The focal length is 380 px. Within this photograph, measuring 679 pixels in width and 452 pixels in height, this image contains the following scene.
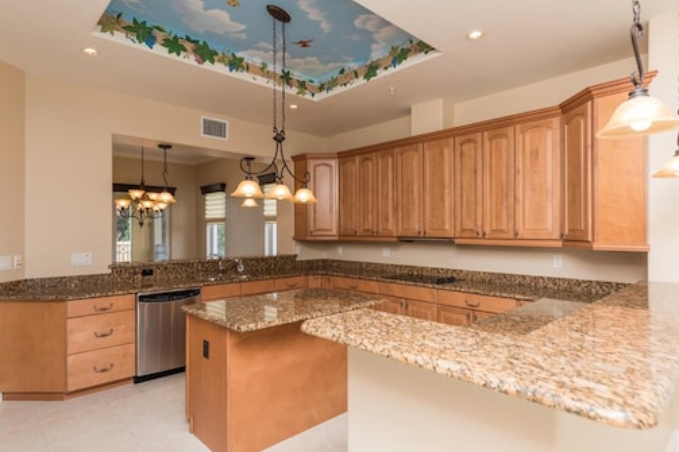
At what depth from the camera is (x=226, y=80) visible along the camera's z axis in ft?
11.4

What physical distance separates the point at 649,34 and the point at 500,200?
1.50m

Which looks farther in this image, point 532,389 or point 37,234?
point 37,234

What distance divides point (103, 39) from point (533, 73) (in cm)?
351

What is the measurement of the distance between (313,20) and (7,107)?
8.72 ft

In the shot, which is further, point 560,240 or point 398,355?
point 560,240

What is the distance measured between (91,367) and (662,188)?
447 cm

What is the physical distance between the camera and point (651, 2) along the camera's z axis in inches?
91.9

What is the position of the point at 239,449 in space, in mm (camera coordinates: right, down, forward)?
(-593, 1328, 2208)

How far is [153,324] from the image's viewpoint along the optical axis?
11.4 feet

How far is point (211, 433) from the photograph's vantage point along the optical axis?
2.32 m

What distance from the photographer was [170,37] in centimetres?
305

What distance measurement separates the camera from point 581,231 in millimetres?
2820

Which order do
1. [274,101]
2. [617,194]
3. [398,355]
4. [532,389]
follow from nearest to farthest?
[532,389] → [398,355] → [617,194] → [274,101]

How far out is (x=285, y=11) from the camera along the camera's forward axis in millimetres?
2782

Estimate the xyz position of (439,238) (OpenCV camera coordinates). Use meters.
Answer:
(1.03, 0.13, 3.90)

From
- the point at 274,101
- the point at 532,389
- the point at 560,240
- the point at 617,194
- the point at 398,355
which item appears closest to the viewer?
the point at 532,389

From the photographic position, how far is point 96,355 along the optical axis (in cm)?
318

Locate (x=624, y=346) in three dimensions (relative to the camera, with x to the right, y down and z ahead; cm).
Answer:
(84, 36, 112)

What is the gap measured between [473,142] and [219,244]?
5.76m

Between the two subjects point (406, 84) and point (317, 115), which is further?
point (317, 115)

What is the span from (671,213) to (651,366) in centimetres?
204

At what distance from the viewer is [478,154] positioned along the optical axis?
360cm
